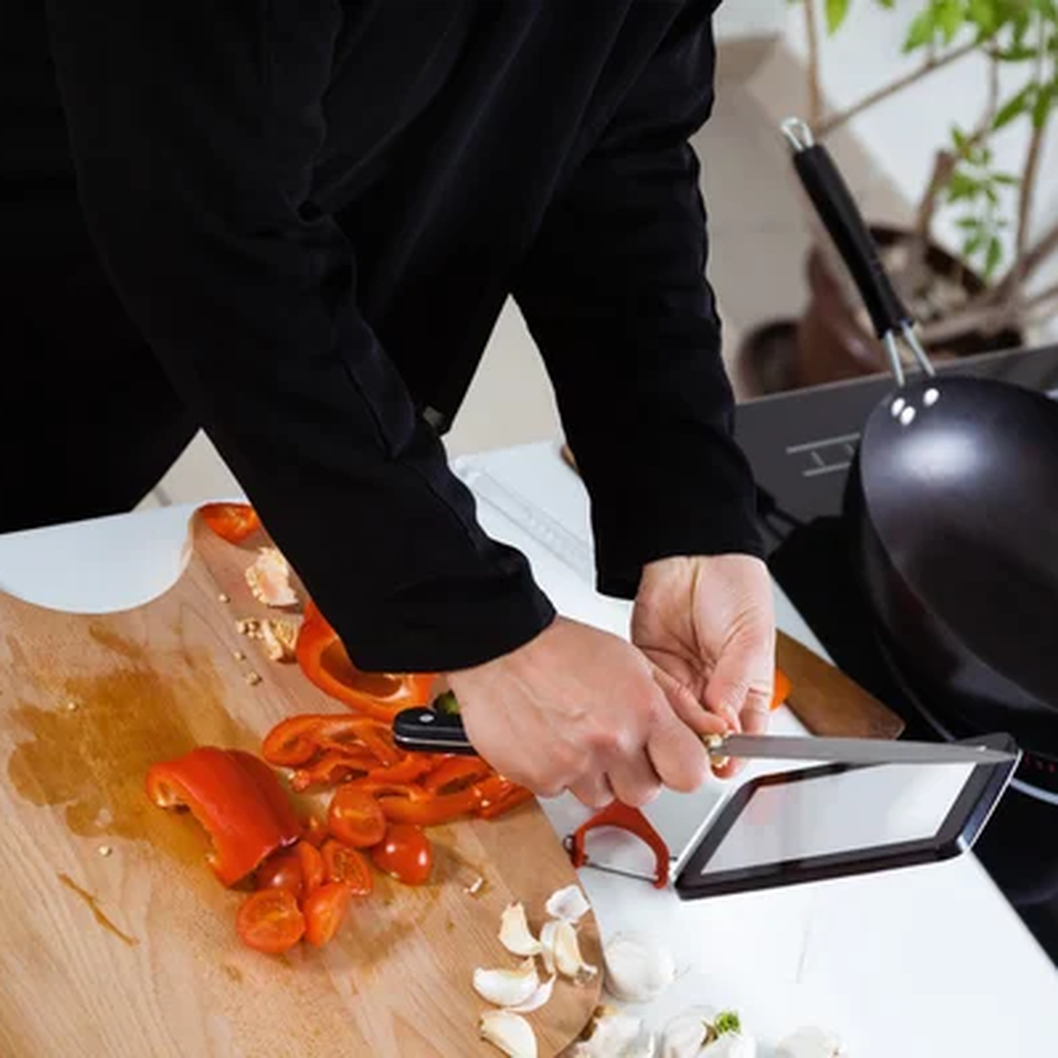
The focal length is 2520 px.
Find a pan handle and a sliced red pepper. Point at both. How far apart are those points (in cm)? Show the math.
Pan handle: pixel (855, 244), depth ≈ 157.6 cm
Sliced red pepper: pixel (228, 805), depth ≈ 124.1 cm
Difference in the image plane ≈ 45.1 cm
Depth difference = 157.6 - 124.1 = 33.5 cm
Straight-line distance = sqrt(difference in the image plane^2 + depth difference^2) = sqrt(45.1^2 + 33.5^2) = 56.2 cm
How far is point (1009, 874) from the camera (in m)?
1.45
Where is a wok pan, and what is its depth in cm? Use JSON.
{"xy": [1032, 554], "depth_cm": 159.9}
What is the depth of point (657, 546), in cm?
137.8
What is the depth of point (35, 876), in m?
1.22
